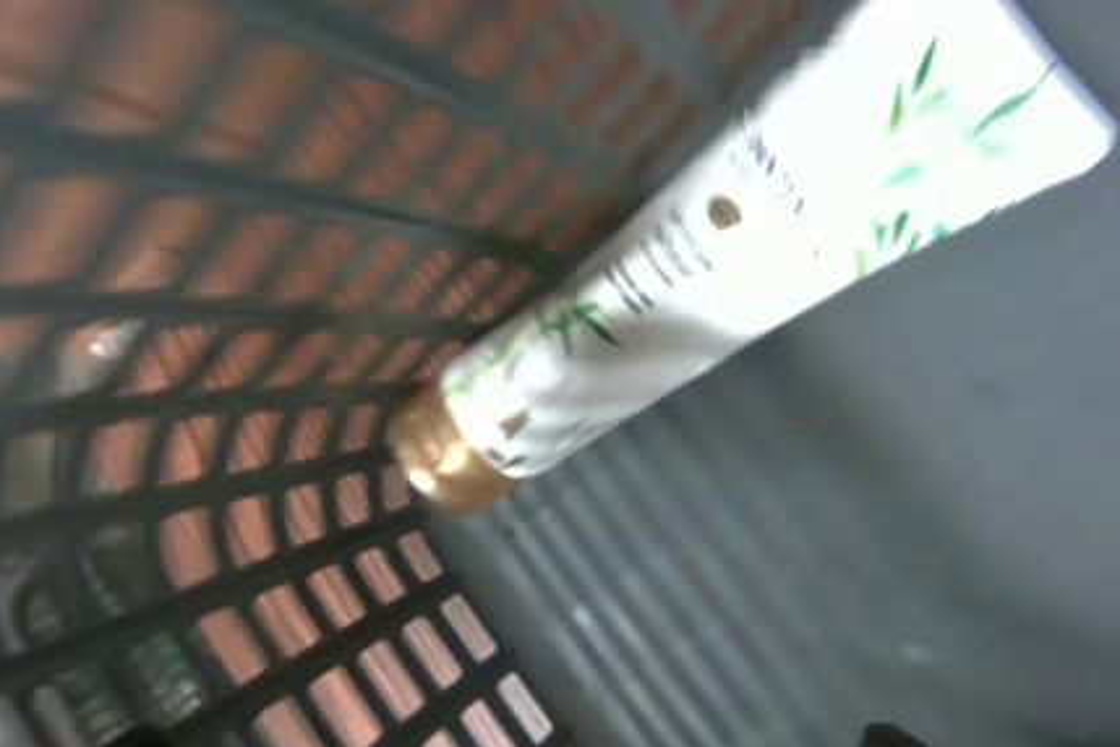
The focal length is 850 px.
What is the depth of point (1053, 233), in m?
0.231
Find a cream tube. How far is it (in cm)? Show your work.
Pixel: (930, 118)
Opposite edges: (442, 381), (1045, 47)
Apparent size = √((1045 - 442)² + (381 - 47)²) = 689 px
True size ≈ 18.8 cm
Distance from the camera = focal length × true size / apparent size = 850 × 18.8 / 689 = 23.2 cm
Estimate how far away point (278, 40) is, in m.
0.145
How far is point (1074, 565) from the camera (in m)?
0.242
